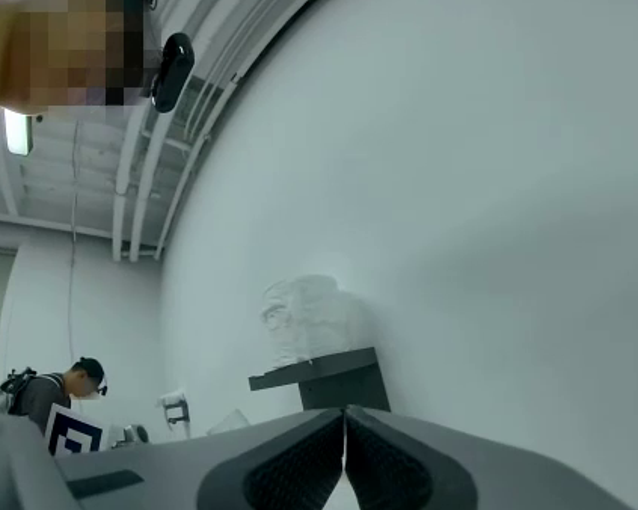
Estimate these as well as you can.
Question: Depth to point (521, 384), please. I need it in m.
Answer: 0.136 meters.

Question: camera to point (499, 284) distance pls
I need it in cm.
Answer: 17.5 centimeters.

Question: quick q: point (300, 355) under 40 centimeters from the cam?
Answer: Yes.

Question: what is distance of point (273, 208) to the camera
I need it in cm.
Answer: 52.7 centimeters.

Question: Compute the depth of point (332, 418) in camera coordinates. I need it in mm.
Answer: 85 millimeters.

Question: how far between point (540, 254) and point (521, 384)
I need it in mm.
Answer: 121 millimeters.

